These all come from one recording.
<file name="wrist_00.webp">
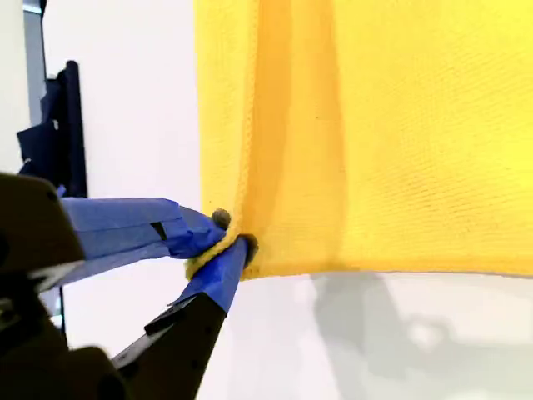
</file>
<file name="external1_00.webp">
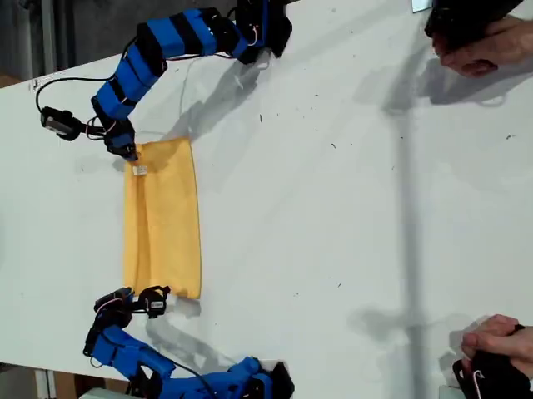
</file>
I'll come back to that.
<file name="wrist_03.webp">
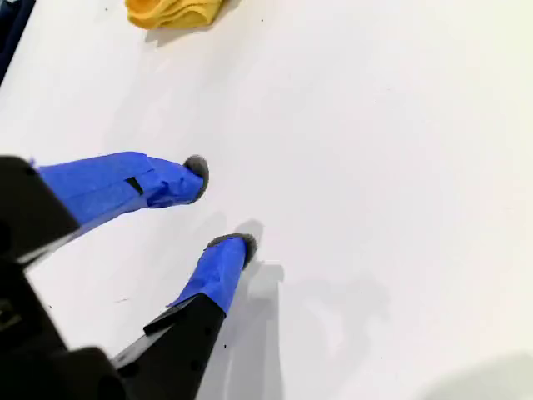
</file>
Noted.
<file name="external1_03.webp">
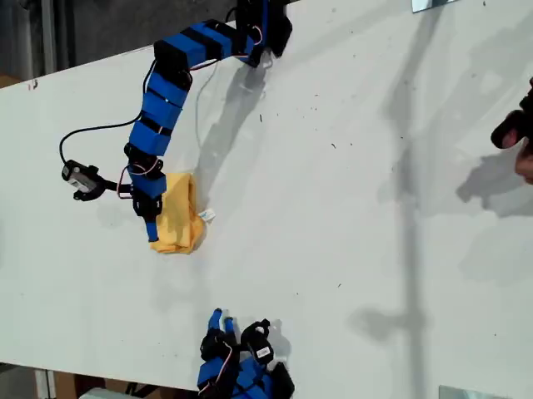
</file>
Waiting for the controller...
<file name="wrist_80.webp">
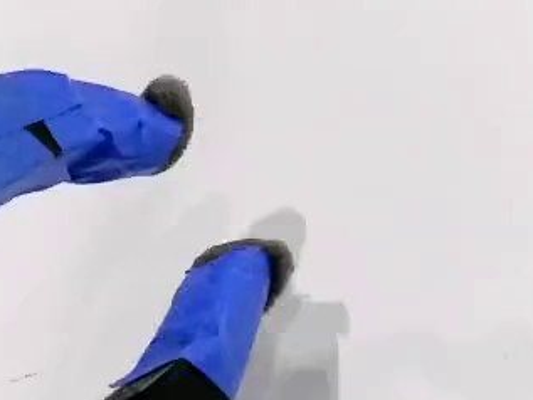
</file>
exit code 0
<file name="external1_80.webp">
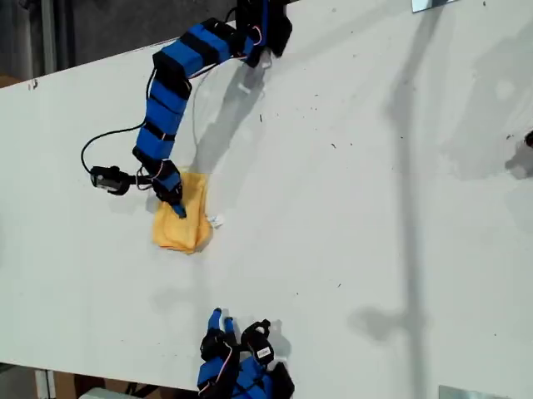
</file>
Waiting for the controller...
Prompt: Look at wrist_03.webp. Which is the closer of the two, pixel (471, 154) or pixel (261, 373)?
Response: pixel (471, 154)

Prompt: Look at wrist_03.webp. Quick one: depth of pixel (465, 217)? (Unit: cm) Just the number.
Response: 12.4

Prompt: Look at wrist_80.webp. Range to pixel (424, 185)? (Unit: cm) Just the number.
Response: 15.8

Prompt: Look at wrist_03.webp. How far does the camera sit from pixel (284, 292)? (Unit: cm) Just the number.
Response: 15.8

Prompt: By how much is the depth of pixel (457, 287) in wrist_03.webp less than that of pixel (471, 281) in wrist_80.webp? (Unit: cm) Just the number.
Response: 2.6

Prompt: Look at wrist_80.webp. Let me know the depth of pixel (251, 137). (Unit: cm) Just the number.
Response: 20.0

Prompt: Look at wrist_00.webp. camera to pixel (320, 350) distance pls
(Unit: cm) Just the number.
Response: 19.1

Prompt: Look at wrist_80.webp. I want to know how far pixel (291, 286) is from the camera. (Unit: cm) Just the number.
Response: 17.5

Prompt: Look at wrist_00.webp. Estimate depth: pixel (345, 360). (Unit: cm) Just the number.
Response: 18.0

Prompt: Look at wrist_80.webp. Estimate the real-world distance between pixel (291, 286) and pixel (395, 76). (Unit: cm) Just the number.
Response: 5.4

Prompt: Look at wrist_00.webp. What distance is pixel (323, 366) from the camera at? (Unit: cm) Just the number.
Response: 19.1

